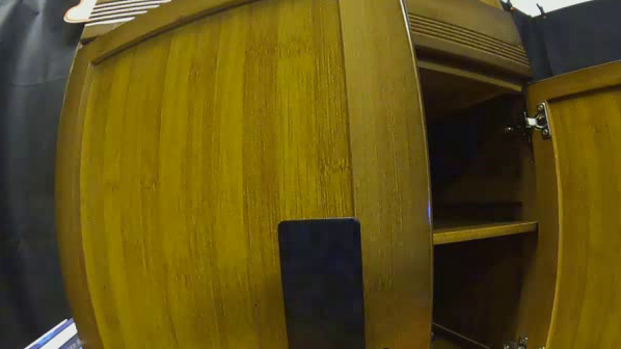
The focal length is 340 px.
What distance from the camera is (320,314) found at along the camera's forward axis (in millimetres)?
103

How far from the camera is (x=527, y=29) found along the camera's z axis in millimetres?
955

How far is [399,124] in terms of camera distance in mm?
138

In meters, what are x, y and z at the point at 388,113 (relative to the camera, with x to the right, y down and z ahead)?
(0.034, -0.031, 0.140)

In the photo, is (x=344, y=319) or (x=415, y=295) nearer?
(x=344, y=319)

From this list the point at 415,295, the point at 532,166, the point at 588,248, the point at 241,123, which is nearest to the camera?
the point at 415,295

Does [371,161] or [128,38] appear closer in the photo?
[371,161]

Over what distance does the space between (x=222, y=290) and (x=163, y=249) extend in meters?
0.044

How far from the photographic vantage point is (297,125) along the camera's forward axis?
0.506 feet

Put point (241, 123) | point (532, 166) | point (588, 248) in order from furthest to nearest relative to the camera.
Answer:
point (532, 166) → point (588, 248) → point (241, 123)

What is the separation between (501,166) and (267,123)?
0.394 metres

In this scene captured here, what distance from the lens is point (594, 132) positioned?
27.7 centimetres

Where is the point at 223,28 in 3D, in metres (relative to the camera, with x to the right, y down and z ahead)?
(-0.050, -0.098, 0.172)

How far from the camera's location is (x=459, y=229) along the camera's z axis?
34.1 cm

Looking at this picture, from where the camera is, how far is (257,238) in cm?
15.0

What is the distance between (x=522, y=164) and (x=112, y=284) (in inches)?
18.60

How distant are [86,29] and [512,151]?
0.527m

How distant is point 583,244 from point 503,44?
307 millimetres

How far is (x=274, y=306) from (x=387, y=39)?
15.7 centimetres

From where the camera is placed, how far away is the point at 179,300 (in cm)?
16.2

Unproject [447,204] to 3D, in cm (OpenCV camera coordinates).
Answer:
(24.0, 5.4, 54.6)

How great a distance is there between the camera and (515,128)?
1.281 feet
